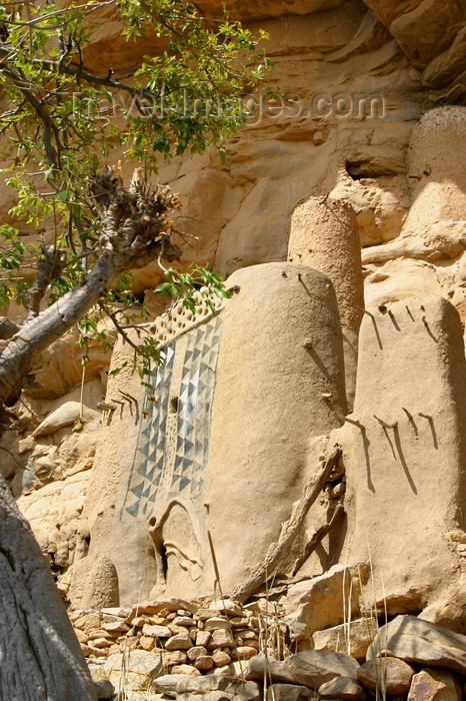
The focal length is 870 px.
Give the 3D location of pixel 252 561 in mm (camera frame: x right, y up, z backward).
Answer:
(186, -2003, -8273)

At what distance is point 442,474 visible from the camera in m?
7.14

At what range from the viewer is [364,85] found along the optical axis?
16672 millimetres

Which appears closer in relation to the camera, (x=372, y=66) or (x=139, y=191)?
(x=139, y=191)

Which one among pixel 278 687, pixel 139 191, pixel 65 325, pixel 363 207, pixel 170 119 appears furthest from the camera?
pixel 363 207

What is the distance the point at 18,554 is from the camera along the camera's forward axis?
455 centimetres

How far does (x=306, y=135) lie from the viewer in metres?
17.0

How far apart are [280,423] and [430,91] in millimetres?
9781

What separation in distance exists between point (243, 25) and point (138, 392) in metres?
8.92

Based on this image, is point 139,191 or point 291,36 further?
point 291,36

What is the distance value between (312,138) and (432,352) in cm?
1002

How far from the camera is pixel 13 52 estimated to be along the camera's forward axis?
736 centimetres

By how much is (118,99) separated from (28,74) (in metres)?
8.79

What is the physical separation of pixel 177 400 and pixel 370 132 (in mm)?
7761

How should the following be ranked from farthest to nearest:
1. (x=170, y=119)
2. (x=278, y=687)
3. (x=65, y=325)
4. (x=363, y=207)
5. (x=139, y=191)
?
(x=363, y=207) > (x=170, y=119) > (x=139, y=191) > (x=65, y=325) > (x=278, y=687)

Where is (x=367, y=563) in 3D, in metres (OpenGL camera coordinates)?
(1.13, -1.78, -7.28)

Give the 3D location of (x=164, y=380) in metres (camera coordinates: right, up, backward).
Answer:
(-0.90, -0.39, -11.39)

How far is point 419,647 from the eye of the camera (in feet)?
16.2

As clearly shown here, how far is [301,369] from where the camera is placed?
934cm

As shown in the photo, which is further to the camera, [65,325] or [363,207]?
[363,207]

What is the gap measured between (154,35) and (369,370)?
1094cm

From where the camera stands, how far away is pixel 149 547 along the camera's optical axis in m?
10.4

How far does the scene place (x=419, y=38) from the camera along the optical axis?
1565 centimetres
